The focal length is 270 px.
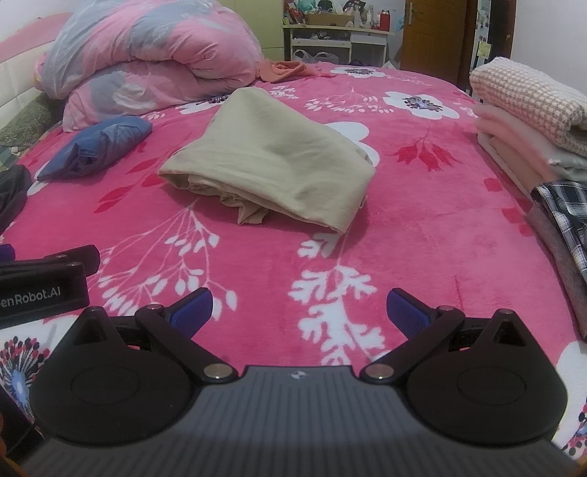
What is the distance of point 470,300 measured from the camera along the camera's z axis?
22.3cm

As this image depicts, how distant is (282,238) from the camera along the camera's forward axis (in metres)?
0.290

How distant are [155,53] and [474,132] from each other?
88.2 centimetres

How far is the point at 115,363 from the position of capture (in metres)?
0.052

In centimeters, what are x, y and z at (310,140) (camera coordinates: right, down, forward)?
(1.3, -9.8, 29.1)

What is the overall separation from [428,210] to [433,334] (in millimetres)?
291

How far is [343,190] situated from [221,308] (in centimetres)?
15.4

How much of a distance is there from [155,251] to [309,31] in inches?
86.61

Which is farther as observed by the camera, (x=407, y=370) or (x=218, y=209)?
(x=218, y=209)

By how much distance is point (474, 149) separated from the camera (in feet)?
1.599

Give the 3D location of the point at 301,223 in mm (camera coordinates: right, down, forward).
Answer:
(3, -7, 306)

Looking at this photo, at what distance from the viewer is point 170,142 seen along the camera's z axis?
0.499 meters

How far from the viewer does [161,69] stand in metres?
0.623

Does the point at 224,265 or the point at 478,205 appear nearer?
the point at 224,265

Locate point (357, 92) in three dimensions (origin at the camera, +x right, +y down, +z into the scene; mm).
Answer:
(169, -391, 701)

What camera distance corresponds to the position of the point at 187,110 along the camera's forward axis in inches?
25.38

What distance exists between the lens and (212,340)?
204mm

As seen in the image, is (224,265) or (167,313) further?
(224,265)

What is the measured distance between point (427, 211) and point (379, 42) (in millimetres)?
2100

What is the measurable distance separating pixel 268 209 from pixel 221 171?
7.3 centimetres

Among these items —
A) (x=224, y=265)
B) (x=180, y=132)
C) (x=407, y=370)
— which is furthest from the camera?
(x=180, y=132)

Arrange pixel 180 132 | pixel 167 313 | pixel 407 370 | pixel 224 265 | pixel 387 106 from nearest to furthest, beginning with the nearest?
1. pixel 407 370
2. pixel 167 313
3. pixel 224 265
4. pixel 180 132
5. pixel 387 106

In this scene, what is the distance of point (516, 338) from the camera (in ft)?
0.216
